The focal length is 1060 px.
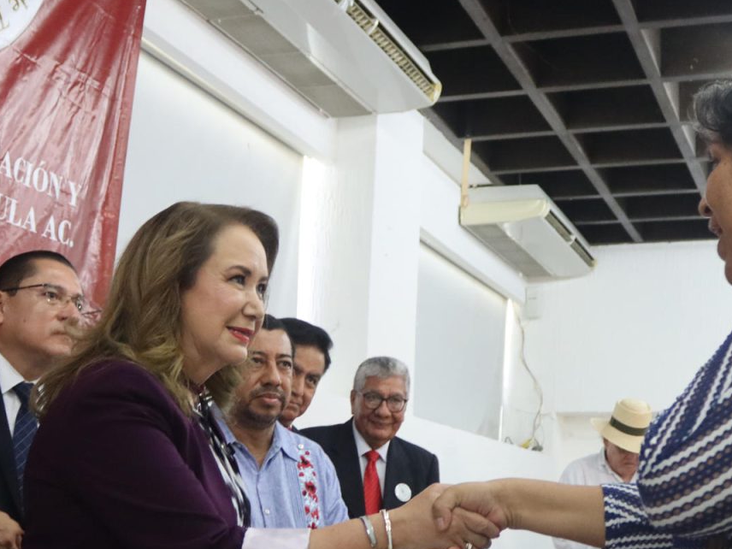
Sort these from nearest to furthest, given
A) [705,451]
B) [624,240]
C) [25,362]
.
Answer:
1. [705,451]
2. [25,362]
3. [624,240]

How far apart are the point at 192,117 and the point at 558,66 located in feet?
6.86

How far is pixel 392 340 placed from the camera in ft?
18.0

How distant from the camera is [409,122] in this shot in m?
5.74

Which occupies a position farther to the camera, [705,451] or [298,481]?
[298,481]

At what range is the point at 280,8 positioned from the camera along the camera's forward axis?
3959 millimetres

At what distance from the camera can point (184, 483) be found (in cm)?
147

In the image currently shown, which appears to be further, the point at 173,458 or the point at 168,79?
the point at 168,79

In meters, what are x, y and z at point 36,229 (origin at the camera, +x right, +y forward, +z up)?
(-0.82, 2.74, 0.11)

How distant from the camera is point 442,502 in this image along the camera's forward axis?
5.52 ft

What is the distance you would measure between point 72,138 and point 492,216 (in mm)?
4029

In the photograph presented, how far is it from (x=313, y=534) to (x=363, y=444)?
223cm

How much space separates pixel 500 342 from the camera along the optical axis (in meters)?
8.07

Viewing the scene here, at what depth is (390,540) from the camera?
5.47ft

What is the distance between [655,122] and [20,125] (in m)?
4.07

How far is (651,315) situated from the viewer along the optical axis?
8044mm

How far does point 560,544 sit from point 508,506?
12.7 feet

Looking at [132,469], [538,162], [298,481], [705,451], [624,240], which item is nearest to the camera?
[705,451]

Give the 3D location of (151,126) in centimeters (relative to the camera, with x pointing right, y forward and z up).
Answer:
(-81, 414, 56)

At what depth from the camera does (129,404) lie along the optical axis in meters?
1.50

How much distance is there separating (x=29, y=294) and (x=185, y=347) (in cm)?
84

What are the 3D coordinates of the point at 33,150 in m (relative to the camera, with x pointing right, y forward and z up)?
(-0.83, 2.75, 0.31)

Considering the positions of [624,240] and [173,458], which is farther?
[624,240]
